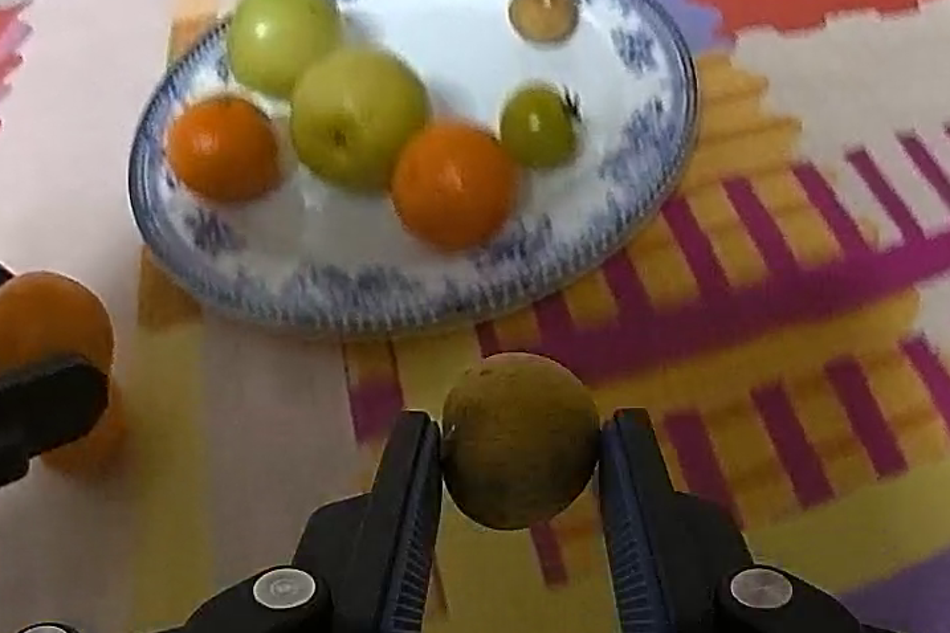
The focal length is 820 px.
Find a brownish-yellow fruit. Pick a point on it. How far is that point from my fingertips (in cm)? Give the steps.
Where the fingertips would meet: at (526, 440), depth: about 12.9 cm
Brownish-yellow fruit: at (518, 419), depth: about 11.3 cm
Forward = object depth - fingertip depth = 11.3 - 12.9 = -1.6 cm
Right of the fingertips: about -0.1 cm
Down from the fingertips: about -0.8 cm
Straight-line distance = sqrt(forward^2 + right^2 + down^2) = sqrt((-1.6)^2 + (-0.1)^2 + (-0.8)^2) = 1.8 cm
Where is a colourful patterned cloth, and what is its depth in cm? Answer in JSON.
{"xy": [930, 323], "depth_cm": 22.8}
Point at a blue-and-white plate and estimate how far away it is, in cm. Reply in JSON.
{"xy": [312, 257], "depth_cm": 26.1}
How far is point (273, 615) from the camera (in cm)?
6.9
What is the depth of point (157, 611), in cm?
18.9
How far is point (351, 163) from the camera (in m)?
0.264
